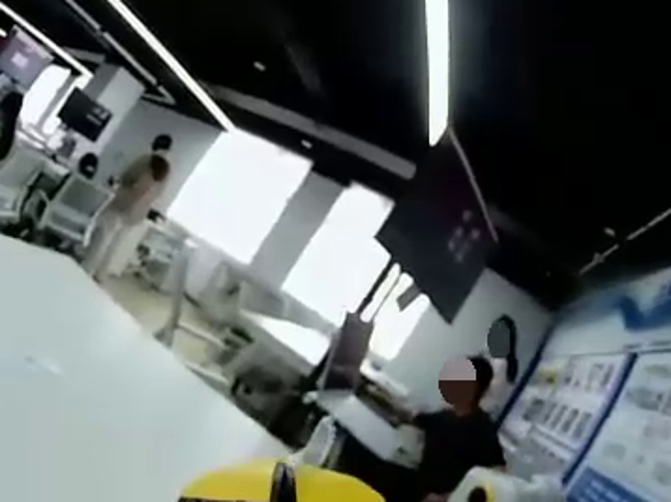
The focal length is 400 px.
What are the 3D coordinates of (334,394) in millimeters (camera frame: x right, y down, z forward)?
(3, 401, 1067)

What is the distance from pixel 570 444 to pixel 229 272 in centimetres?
405.9

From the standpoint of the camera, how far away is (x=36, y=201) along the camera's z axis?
8.696 ft

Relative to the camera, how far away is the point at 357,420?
0.992 meters

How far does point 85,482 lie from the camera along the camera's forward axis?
1.096ft

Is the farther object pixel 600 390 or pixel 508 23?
pixel 600 390

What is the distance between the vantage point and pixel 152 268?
434.8cm

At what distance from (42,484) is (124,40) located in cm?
579.1

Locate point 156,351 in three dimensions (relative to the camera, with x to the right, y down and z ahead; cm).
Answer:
(-43.7, 24.5, 88.4)

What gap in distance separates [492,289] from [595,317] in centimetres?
165.6

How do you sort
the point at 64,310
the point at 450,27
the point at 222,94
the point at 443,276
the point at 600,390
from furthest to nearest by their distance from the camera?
1. the point at 222,94
2. the point at 600,390
3. the point at 450,27
4. the point at 443,276
5. the point at 64,310

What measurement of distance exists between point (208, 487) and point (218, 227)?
5.176m

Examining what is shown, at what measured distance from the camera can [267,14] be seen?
2.774 metres

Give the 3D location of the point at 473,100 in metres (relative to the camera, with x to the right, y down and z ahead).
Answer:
(1.015, -1.091, 2.614)

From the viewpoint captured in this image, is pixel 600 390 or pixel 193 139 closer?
pixel 600 390

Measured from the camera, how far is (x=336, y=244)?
4.909 m

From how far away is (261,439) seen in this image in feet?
2.574

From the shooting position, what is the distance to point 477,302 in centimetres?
465.5

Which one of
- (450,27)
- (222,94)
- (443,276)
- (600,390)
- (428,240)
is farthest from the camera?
(222,94)

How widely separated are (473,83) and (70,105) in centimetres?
323.3

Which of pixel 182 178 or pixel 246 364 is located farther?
pixel 182 178

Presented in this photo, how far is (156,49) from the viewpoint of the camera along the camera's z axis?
3738 millimetres

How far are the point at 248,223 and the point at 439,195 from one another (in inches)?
168.07
